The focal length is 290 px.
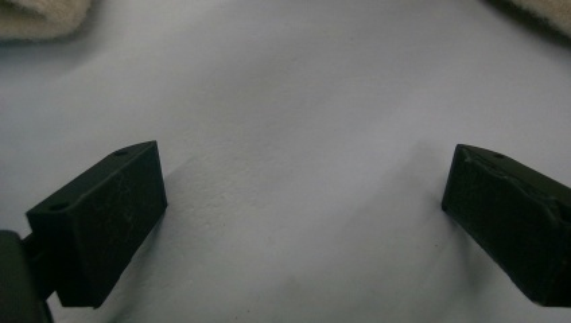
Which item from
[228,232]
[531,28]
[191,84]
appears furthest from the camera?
[531,28]

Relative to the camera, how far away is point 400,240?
3.70 inches

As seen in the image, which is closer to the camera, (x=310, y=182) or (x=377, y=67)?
(x=310, y=182)

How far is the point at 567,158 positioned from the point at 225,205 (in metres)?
0.13

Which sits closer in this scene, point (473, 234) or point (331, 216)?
point (473, 234)

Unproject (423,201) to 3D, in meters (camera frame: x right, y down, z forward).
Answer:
(0.047, 0.013, 0.100)

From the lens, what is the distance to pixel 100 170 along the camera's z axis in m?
0.07

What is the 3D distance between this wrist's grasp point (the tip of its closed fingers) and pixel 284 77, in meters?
0.03

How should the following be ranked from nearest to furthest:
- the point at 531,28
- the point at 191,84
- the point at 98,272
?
1. the point at 98,272
2. the point at 191,84
3. the point at 531,28

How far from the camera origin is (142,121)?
0.356ft

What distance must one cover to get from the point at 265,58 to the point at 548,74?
12.2cm

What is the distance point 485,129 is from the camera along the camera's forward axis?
0.11 metres

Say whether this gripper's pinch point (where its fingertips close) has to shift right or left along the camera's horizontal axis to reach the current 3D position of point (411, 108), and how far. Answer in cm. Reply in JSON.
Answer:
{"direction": "right", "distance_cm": 4.5}

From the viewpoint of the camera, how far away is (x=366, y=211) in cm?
9.7

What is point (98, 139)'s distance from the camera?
0.345 ft

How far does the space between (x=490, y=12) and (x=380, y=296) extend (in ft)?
0.47

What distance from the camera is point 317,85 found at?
0.12 m

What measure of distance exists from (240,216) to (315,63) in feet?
0.23

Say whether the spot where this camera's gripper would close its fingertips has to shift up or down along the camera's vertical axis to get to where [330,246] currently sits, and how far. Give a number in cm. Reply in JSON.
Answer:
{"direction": "down", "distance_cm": 3.2}

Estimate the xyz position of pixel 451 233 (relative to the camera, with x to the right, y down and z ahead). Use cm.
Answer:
(5.4, 2.4, 9.5)

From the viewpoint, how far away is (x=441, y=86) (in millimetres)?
120

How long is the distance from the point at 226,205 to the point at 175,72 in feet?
0.20

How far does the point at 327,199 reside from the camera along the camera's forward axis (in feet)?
0.32

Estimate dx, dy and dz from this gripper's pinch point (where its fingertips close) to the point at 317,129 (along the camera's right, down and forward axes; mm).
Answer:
(7, -7, 2)

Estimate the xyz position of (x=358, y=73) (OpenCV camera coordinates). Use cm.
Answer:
(3.0, -3.7, 12.1)

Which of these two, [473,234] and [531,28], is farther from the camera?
[531,28]
